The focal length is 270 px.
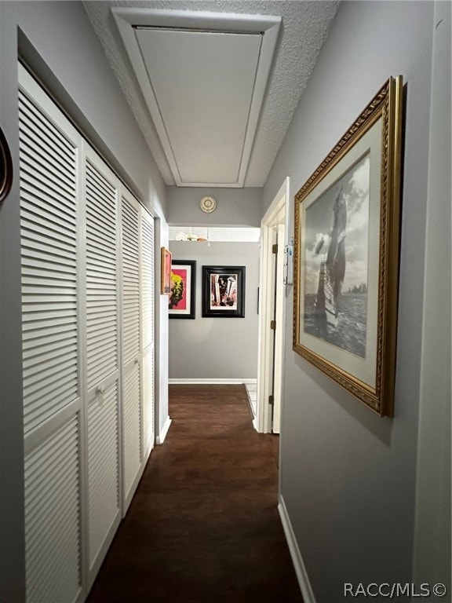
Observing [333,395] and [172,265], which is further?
[172,265]

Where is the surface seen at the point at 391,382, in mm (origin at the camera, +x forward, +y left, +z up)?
(649, -398, -195)

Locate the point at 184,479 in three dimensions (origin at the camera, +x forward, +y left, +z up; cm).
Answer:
(205, 32, -135)

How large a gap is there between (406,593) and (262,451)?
1.97 metres

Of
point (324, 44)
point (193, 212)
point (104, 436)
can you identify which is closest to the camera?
point (324, 44)

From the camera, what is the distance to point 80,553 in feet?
3.79

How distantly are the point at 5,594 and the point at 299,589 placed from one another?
1265mm

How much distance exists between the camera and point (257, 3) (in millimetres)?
982

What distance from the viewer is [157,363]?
2.47 metres

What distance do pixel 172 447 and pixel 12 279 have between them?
7.41 feet

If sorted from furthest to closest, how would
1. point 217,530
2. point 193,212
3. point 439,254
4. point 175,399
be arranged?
point 175,399 → point 193,212 → point 217,530 → point 439,254

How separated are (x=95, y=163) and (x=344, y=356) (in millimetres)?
1300

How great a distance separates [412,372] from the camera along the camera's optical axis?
0.59 metres

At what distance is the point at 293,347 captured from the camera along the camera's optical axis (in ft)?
4.76

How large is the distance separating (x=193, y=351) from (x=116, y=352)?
278cm

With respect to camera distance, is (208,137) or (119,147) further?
(208,137)

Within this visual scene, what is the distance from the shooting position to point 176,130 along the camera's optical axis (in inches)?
69.4

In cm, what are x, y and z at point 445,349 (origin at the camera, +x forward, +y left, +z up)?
(49, -40, -9)

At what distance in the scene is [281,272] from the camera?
2664mm

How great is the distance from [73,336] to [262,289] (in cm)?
193

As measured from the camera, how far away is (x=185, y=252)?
13.7 ft

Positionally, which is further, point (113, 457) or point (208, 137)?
point (208, 137)

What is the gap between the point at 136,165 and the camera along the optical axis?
1694 millimetres
